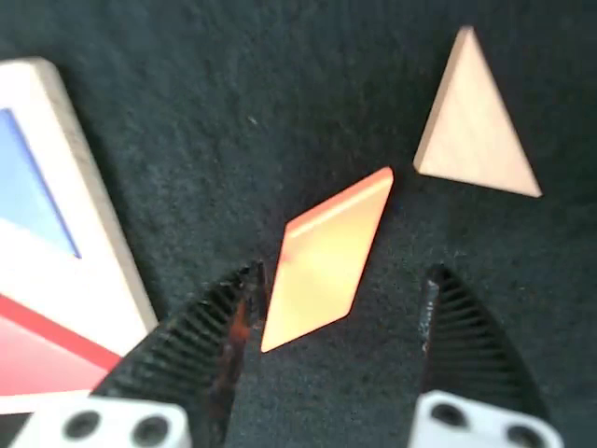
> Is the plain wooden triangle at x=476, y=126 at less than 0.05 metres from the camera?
no
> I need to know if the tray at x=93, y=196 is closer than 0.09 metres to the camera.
no
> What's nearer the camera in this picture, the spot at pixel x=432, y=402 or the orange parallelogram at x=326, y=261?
the spot at pixel x=432, y=402
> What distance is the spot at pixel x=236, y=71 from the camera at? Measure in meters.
0.113 metres
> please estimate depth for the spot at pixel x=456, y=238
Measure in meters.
0.132 metres
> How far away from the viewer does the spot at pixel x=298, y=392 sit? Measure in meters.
0.166 metres
